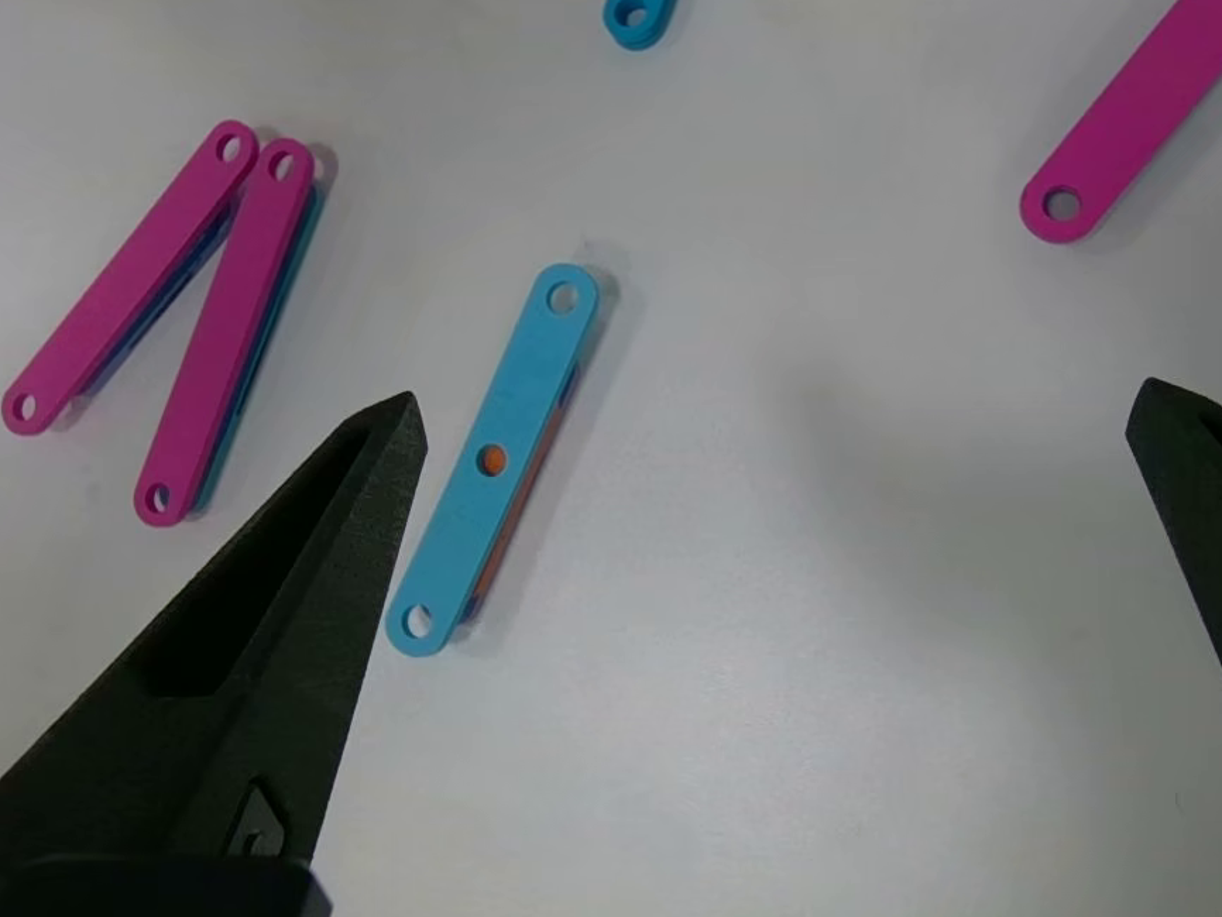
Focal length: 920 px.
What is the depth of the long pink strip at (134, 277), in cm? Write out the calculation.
True size ≈ 12.9 cm
Edge pixels: (14, 430), (251, 130)
Size in the image = sqrt((251 - 14)^2 + (430 - 130)^2) = 382 px
Depth = focal length * true size / size in the image = 920 * 12.9 / 382 = 31.1 cm
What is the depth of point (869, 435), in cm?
24.5
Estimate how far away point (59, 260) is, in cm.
32.1
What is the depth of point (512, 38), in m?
0.285
